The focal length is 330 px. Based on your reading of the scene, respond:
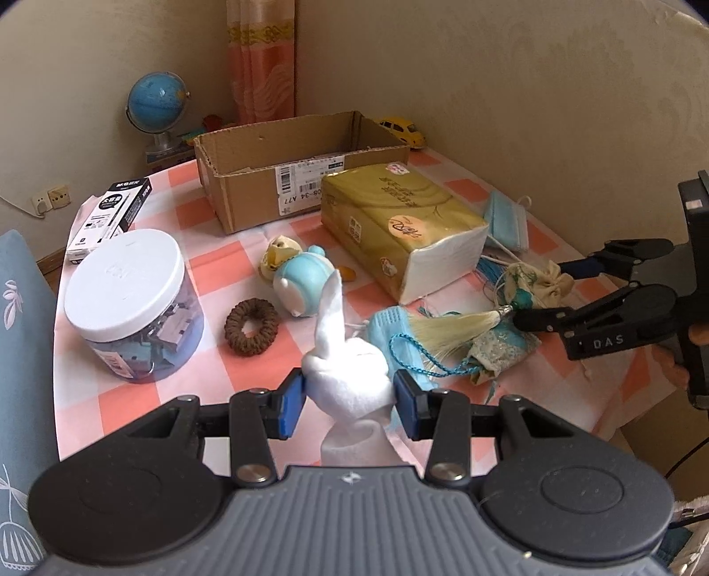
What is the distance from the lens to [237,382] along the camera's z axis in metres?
0.219

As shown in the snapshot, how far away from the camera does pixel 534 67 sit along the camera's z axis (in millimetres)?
297

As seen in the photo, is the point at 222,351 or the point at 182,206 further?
the point at 182,206

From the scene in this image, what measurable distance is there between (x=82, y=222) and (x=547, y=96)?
0.645 meters

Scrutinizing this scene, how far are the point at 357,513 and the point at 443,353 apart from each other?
7.47 inches

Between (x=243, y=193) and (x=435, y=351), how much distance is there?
0.725ft

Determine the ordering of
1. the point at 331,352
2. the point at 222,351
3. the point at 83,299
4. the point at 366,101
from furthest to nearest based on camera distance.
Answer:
1. the point at 366,101
2. the point at 222,351
3. the point at 83,299
4. the point at 331,352

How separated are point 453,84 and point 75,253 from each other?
56.7 centimetres

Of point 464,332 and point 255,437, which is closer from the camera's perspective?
point 255,437

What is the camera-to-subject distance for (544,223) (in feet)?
1.286

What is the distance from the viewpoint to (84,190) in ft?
2.992

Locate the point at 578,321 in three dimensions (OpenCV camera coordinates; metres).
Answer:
(0.152, 0.016, 0.182)

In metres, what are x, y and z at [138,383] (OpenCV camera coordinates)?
(-0.160, 0.065, 0.207)

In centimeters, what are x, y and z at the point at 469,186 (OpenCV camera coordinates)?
(16.9, -15.8, 42.8)

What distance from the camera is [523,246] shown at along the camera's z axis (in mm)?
311

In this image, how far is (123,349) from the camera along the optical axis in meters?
0.176

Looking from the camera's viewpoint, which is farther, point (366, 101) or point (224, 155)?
point (366, 101)

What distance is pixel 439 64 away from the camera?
41.8 cm

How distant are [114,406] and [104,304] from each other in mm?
84

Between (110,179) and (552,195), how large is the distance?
137.0cm

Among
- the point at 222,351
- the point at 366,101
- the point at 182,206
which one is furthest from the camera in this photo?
the point at 366,101

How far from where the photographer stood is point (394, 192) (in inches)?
11.02

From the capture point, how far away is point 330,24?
0.574 metres
